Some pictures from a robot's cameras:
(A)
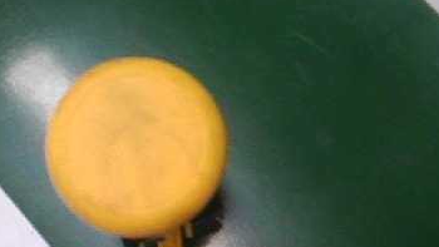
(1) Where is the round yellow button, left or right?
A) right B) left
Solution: B)
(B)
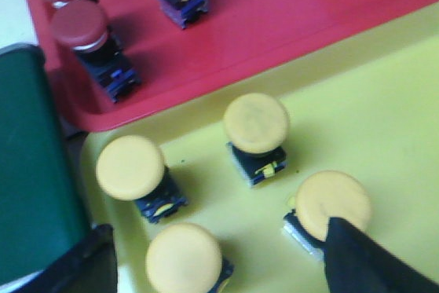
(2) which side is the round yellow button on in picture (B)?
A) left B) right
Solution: A)
